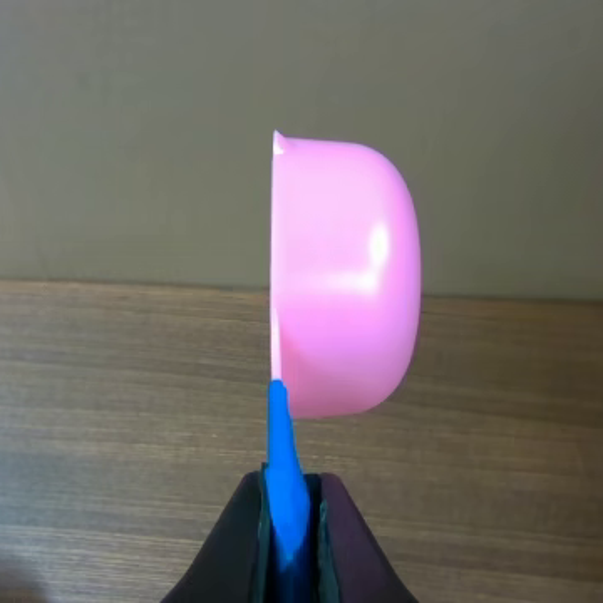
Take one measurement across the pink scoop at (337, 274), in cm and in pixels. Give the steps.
Real size ≈ 3.1 cm
Endpoints: (272, 274), (419, 274)
Size in the image = 419 − 272 = 147 px
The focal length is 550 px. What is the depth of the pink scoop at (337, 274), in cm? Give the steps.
Depth = focal length × real size ÷ size in the image = 550 × 3.1 ÷ 147 = 11.6 cm
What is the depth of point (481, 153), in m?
0.411
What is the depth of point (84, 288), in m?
0.518
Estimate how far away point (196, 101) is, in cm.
38.9
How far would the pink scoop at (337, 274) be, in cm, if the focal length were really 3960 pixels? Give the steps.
Depth = focal length × real size ÷ size in the image = 3960 × 3.1 ÷ 147 = 83.5 cm
